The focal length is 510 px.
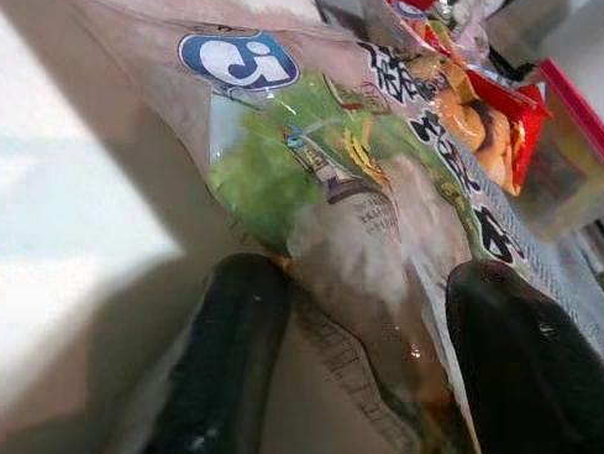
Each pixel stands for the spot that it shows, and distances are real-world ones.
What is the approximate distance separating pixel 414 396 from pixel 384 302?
0.65 inches

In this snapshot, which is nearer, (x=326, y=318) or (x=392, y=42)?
(x=326, y=318)

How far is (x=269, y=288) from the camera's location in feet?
0.263

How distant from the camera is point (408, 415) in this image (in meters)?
0.084

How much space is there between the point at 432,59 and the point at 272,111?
14.6 centimetres

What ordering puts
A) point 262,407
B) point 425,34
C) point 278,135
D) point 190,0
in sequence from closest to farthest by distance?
point 262,407 < point 278,135 < point 190,0 < point 425,34

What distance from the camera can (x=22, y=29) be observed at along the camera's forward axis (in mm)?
106

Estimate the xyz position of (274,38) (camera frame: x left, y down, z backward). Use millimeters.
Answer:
(7, -50, -135)

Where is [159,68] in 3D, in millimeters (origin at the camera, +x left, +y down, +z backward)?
(29, -33, -105)

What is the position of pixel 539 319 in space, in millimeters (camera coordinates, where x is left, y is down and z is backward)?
(-34, 13, -71)

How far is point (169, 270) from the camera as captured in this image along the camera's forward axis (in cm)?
9.7

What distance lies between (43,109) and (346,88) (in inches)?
2.94

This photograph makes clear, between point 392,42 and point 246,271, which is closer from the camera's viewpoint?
point 246,271

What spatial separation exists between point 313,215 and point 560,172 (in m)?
0.232

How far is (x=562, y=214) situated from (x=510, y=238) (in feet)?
0.473

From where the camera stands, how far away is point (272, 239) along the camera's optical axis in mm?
99

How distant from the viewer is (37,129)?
0.097m

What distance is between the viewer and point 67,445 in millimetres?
73

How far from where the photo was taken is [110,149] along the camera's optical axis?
10.3 centimetres

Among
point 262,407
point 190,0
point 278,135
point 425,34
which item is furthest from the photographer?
point 425,34

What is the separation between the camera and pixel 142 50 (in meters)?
0.108

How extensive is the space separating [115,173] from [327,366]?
0.056 metres

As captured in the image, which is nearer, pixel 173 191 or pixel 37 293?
pixel 37 293
